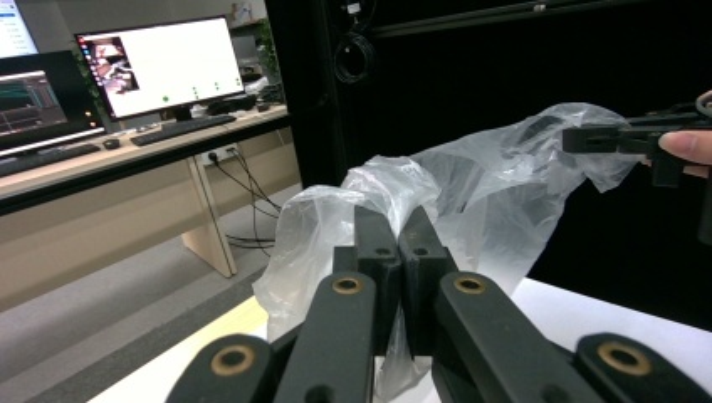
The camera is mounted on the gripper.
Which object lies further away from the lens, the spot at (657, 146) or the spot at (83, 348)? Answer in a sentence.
As for the spot at (657, 146) and the spot at (83, 348), the farther away is the spot at (83, 348).

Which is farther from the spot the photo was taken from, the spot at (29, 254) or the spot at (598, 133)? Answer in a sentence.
Of the spot at (29, 254) and the spot at (598, 133), the more distant from the viewpoint is the spot at (29, 254).

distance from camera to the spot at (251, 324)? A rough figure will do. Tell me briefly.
The spot at (251, 324) is at a depth of 0.6 meters.

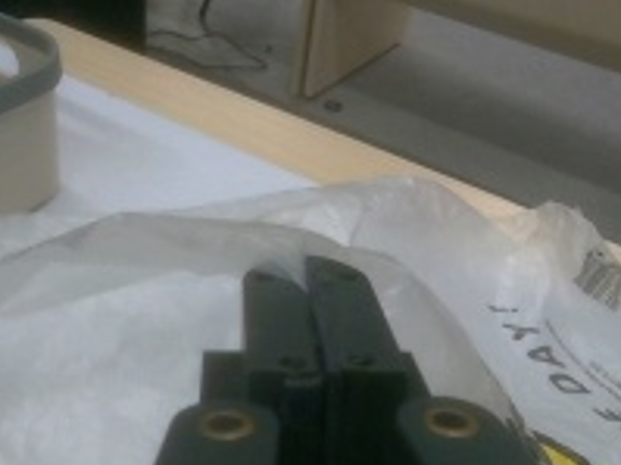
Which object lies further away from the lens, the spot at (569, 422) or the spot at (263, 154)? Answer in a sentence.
As for the spot at (569, 422) and the spot at (263, 154), the farther away is the spot at (263, 154).

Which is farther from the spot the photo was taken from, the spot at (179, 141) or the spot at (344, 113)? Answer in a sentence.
Of the spot at (179, 141) and the spot at (344, 113), the more distant from the viewpoint is the spot at (344, 113).

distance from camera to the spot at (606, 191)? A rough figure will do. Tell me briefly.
The spot at (606, 191) is at a depth of 1.8 meters.

